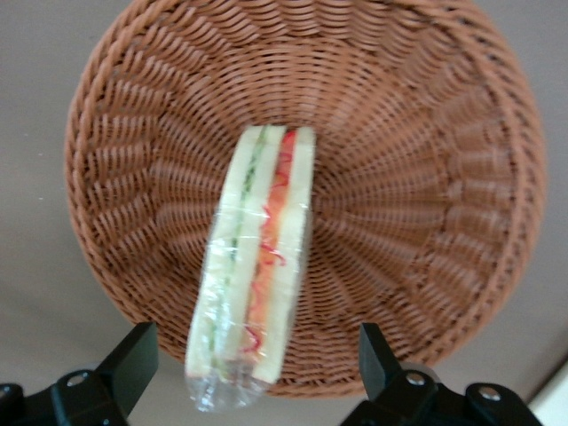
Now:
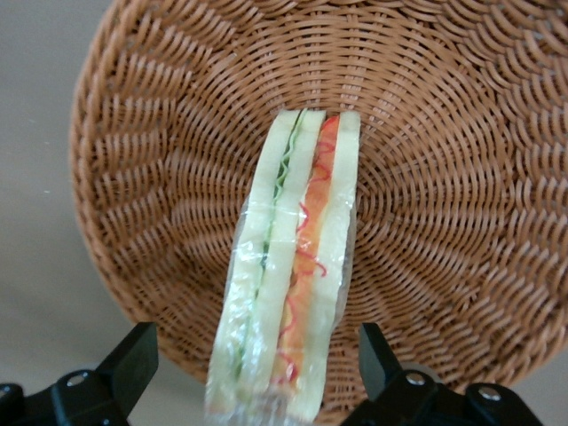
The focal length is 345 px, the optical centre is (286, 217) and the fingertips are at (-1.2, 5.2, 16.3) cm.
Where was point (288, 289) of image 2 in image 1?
[252, 276]
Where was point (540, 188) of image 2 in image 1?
[468, 188]
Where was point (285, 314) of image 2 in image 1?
[250, 297]
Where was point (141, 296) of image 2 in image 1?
[130, 290]
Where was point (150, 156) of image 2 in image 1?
[135, 166]
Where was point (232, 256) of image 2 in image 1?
[207, 251]
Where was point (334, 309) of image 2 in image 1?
[291, 292]
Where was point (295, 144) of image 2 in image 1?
[259, 155]
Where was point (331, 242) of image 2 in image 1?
[288, 237]
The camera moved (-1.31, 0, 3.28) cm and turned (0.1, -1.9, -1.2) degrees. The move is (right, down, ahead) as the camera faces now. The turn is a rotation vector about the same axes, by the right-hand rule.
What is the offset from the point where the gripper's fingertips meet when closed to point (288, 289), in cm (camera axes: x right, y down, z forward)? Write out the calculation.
Match in image 1: (252, 276)
Lens distortion: small
With the camera's turn undone = (252, 276) rotated by (-0.1, 1.9, 1.2) degrees = (262, 276)
Shift in x = 262 - 288 = -26 px
Pixels from centre = 262 - 286 = -24 px
Depth = (focal length × move right - pixels from centre × move ahead) / shift = (345 × (-1.31) - (-24) × 3.28) / (-26) = (-451.95 - (-78.72)) / (-26) = -373.23 / (-26) = 14.4 cm
Right of the camera = (x - centre x) × depth / focal length = (288 - 286) × 14.4 / 345 = 0.1 cm
Down from the camera = (y - centre y) × depth / focal length = (289 - 217) × 14.4 / 345 = 3.0 cm
From the fingertips = (right, down, depth) - fingertips = (0.1, 3.0, 14.4) - (-1.2, 5.2, 16.3) = (1.3, -2.2, -1.9) cm
Between the fingers? no
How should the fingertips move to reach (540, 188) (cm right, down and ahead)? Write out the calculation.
Match in image 1: (468, 188)
Lens distortion: small
With the camera's turn undone = (468, 188) rotated by (-0.1, 1.9, 1.2) degrees = (483, 192)
Shift in x = 483 - 540 = -57 px
Pixels from centre = 483 - 286 = 197 px
Depth = (focal length × move right - pixels from centre × move ahead) / shift = (345 × (-1.31) - 197 × 3.28) / (-57) = (-451.95 - 646.16) / (-57) = -1098.11 / (-57) = 19.3 cm
Right of the camera ≈ 14.4 cm
Down from the camera ≈ -1.6 cm
From the fingertips = (right, down, depth) - fingertips = (14.4, -1.6, 19.3) - (-1.2, 5.2, 16.3) = (15.6, -6.8, 3.0) cm
Between the fingers? no
